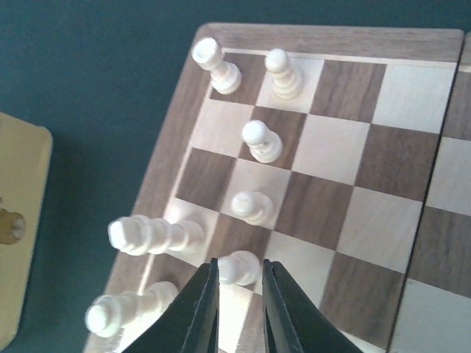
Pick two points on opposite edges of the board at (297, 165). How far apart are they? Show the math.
Actual size ≈ 14.2 cm
Endpoints: (160, 133), (425, 195)
Size in pixels = sqrt((425 - 160)^2 + (195 - 133)^2) = 272 px
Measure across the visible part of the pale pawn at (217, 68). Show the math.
Actual size ≈ 3.3 cm
Endpoints: (197, 43), (235, 90)
Size in pixels = sqrt((235 - 197)^2 + (90 - 43)^2) = 60 px
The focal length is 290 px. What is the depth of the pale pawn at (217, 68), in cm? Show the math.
Distance = focal length * actual size / size in pixels = 290 * 3.3 / 60 = 15.9 cm
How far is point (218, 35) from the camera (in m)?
0.18
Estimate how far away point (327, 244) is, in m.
0.13
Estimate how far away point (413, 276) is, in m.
0.11
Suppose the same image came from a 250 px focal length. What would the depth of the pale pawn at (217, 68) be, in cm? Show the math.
Distance = focal length * actual size / size in pixels = 250 * 3.3 / 60 = 13.8 cm
